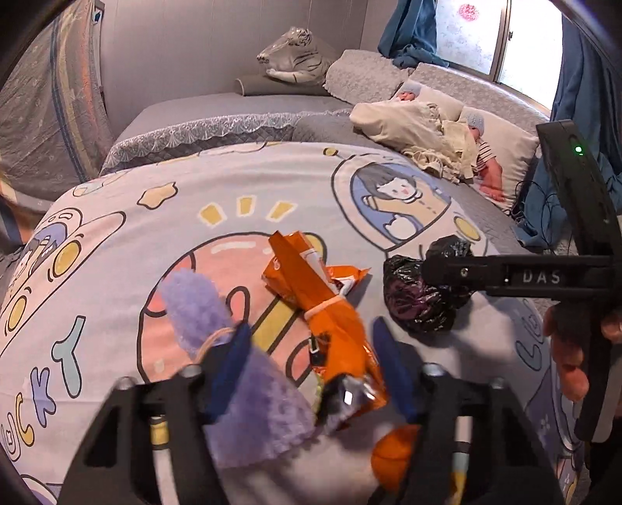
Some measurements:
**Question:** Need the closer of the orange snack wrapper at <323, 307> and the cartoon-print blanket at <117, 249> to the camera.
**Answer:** The orange snack wrapper is nearer the lens.

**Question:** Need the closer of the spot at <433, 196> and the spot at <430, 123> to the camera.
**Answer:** The spot at <433, 196> is nearer the lens.

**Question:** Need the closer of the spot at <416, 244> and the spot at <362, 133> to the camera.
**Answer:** The spot at <416, 244> is nearer the lens.

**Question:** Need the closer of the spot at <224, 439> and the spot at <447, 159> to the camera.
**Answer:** The spot at <224, 439> is nearer the lens.

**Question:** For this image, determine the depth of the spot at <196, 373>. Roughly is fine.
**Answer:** About 3in from the camera.

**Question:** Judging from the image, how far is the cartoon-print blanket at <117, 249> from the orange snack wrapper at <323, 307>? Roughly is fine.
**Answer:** I'd say 8in.

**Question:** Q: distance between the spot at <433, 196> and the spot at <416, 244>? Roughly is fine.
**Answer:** Looks like 5in.

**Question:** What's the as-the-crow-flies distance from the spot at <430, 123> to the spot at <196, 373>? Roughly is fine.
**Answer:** About 40in.

